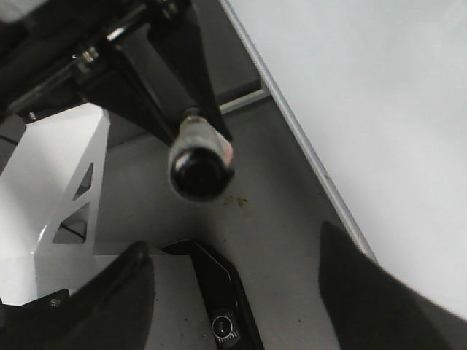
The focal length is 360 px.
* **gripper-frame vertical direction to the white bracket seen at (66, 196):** down
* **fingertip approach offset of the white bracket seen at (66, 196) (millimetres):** 330
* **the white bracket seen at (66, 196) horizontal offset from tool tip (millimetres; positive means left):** +222
